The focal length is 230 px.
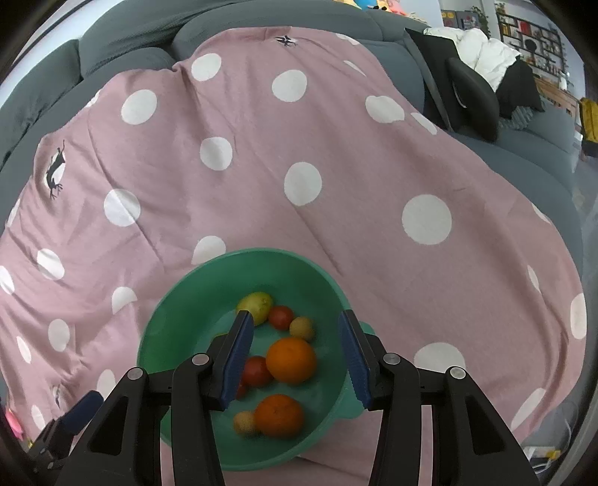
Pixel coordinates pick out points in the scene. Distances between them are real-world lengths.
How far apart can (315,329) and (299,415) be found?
89mm

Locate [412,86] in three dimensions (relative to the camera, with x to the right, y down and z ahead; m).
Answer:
(0.366, -0.538, 0.519)

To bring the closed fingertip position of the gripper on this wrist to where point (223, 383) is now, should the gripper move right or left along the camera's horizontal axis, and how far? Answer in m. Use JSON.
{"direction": "left", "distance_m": 0.027}

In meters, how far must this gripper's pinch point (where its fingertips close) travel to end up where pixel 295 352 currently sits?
0.075

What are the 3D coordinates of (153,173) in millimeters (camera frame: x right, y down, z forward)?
(-244, -139, 314)

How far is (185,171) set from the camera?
351 mm

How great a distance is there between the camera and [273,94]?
334 millimetres

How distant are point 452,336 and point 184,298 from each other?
1.001ft

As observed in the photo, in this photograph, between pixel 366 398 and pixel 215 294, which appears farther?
pixel 215 294

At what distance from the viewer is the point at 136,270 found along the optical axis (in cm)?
35.1

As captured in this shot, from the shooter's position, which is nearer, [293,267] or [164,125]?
[293,267]

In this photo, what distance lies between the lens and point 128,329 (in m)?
0.288

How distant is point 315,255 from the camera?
328 mm

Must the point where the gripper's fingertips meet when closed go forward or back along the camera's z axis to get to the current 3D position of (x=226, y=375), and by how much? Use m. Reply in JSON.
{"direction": "back", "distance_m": 0.058}

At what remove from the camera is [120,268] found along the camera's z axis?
331 mm

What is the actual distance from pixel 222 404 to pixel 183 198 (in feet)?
1.265

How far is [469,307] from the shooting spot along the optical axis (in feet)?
0.684

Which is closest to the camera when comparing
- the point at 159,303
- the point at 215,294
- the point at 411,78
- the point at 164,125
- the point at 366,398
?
the point at 366,398

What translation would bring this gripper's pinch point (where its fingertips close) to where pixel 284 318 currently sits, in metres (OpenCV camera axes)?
(-0.015, 0.029, 0.106)

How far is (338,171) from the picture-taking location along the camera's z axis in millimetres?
325

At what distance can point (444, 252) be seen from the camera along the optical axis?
24.9 cm

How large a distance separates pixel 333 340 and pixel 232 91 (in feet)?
1.402

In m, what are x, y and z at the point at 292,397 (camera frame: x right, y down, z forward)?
(-0.006, 0.136, 0.192)

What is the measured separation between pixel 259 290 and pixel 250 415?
0.460 feet

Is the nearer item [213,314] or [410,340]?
[410,340]

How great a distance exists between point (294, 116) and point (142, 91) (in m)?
0.278

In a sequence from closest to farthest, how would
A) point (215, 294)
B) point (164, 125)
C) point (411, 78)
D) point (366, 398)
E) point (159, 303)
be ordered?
point (366, 398) < point (159, 303) < point (215, 294) < point (164, 125) < point (411, 78)
